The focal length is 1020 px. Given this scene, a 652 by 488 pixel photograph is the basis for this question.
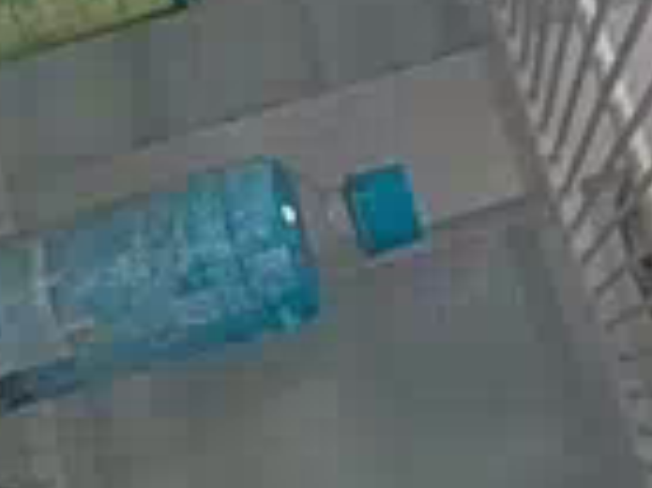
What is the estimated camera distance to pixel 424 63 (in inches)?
21.53

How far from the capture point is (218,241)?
13.97 inches

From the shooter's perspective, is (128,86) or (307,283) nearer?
(307,283)

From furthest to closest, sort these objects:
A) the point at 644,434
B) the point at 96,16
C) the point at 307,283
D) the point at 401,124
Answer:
the point at 401,124 → the point at 644,434 → the point at 96,16 → the point at 307,283

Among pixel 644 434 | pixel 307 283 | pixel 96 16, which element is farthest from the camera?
pixel 644 434

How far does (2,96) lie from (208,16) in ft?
0.40

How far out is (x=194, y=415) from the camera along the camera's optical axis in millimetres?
530

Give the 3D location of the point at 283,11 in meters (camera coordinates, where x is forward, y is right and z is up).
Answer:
(0.560, -0.023, 0.129)

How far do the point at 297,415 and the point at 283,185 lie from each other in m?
0.19

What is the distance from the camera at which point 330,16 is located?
557mm

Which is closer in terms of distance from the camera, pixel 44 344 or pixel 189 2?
pixel 44 344

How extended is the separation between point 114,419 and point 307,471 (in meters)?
0.10

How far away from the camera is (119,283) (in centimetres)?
35.9

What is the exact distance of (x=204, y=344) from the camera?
37.2 cm

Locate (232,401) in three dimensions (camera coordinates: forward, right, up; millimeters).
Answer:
(529, -47, -80)

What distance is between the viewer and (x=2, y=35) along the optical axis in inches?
16.20

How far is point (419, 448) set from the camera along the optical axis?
512 millimetres

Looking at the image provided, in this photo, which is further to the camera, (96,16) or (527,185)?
(527,185)

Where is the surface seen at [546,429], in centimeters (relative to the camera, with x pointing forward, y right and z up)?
(50.6, 11.0, -9.1)

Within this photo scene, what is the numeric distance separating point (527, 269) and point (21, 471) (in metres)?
0.27

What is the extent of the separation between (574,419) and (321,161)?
7.22 inches

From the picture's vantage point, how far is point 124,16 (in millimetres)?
412

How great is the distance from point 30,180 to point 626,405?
1.081 feet
